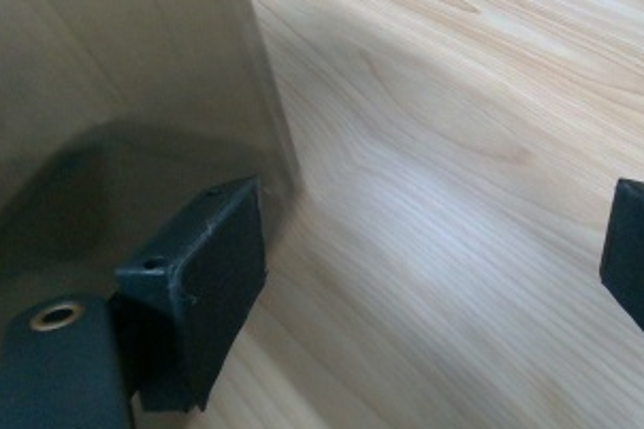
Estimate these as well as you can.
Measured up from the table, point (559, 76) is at 0 millimetres.
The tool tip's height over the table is 50 millimetres.
